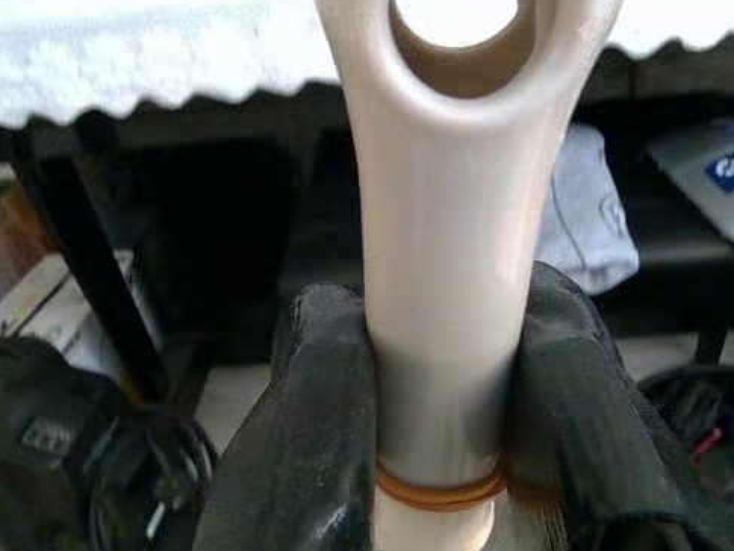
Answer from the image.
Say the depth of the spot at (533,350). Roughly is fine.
7 centimeters
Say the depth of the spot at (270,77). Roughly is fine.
62 centimeters
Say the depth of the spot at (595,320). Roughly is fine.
8 centimeters
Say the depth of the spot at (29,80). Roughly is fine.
64 centimeters
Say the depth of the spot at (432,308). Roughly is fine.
7 centimeters
